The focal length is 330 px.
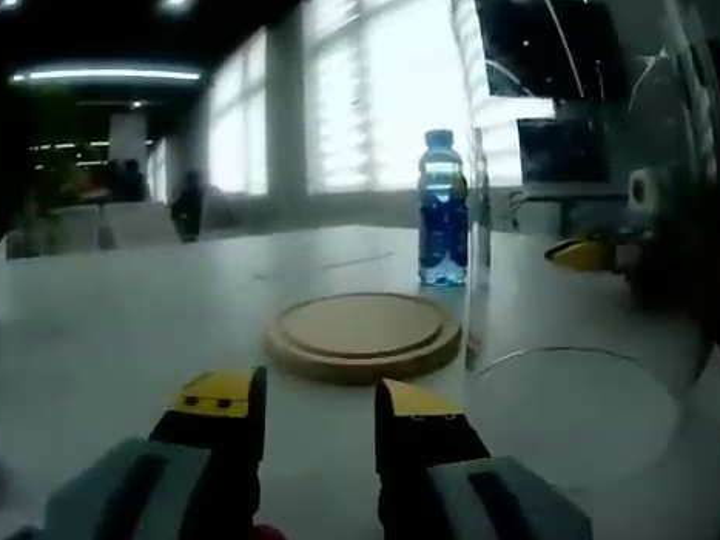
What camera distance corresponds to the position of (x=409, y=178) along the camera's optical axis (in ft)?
5.79

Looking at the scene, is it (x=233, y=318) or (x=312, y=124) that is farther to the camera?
(x=312, y=124)

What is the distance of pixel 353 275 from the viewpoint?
0.55 metres

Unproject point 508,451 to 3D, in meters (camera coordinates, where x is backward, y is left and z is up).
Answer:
(-0.146, -0.082, -0.100)

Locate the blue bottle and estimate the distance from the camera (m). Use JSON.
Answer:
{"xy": [441, 210], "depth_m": 0.430}

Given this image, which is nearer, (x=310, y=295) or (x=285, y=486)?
(x=285, y=486)

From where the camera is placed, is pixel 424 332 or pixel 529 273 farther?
pixel 529 273

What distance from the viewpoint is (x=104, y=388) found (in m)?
0.19

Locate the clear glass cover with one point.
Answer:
(585, 185)

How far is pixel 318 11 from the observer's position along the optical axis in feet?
6.34

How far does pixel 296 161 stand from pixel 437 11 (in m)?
1.52

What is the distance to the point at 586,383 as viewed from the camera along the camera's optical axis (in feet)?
0.62

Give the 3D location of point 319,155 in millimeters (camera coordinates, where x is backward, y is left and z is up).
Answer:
(-2212, 278, 812)

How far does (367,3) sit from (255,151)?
1700mm

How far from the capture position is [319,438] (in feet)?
0.57

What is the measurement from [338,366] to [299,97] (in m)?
2.50

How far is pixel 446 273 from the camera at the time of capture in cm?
44.6

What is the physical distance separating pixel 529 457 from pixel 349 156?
2083mm

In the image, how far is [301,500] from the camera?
12.4 centimetres
